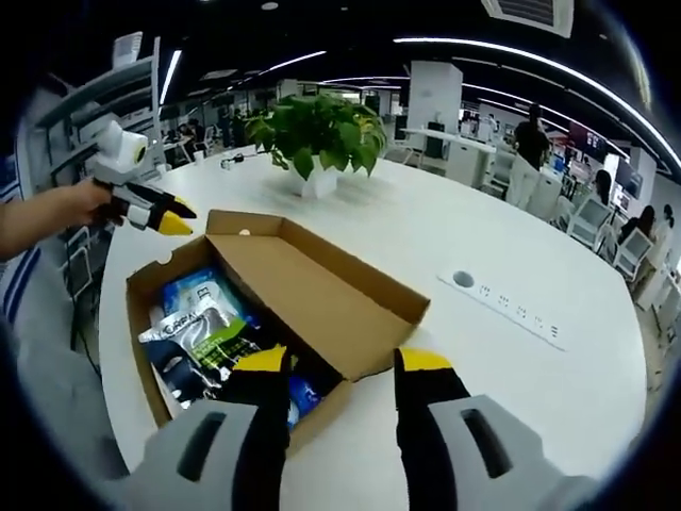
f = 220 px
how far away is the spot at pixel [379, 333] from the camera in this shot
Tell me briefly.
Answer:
The spot at pixel [379, 333] sits 0.225 m from the camera.
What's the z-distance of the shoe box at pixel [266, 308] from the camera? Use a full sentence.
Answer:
The shoe box at pixel [266, 308] lies at roughly 0.201 m from the camera.
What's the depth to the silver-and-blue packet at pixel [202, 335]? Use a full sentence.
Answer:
Measured from the camera, the silver-and-blue packet at pixel [202, 335] is 0.194 m away.
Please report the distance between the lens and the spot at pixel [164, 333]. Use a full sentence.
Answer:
Looking through the camera, the spot at pixel [164, 333] is about 0.181 m away.
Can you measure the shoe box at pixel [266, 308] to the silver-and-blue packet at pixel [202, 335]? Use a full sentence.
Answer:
The shoe box at pixel [266, 308] and the silver-and-blue packet at pixel [202, 335] sit about 0.085 m from each other.
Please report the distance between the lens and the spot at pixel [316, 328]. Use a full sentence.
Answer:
The camera depth at the spot at pixel [316, 328] is 0.195 m.
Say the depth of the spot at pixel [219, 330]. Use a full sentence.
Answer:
From the look of it, the spot at pixel [219, 330] is 0.208 m from the camera.
